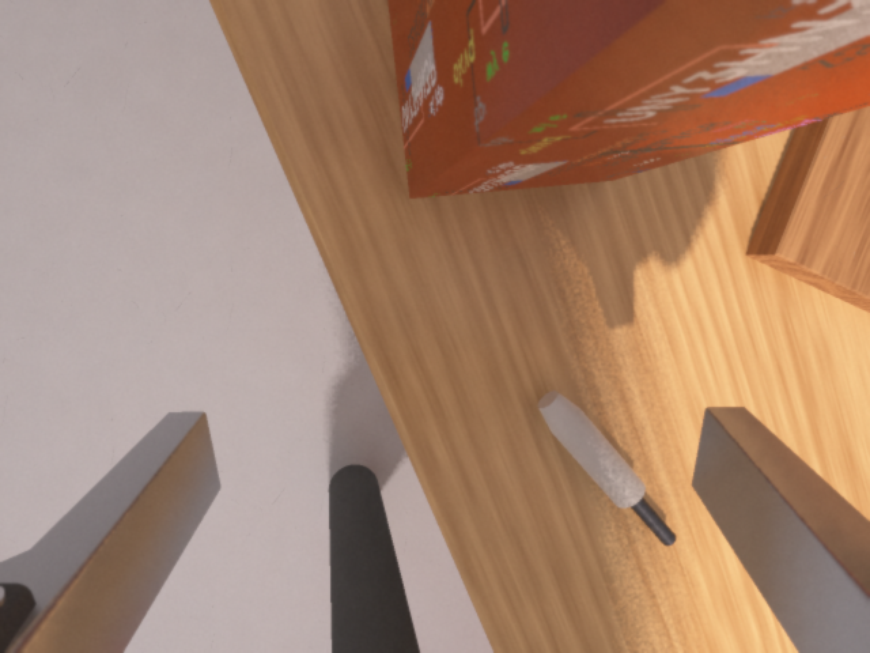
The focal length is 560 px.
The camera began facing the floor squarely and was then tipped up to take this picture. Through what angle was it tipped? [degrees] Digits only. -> 13
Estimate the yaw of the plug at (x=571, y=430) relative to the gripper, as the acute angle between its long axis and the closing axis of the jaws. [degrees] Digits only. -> 49
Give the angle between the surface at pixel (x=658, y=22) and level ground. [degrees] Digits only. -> 90
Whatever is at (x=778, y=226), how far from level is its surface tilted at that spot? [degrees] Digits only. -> 89
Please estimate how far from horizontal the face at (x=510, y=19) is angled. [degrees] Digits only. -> 90
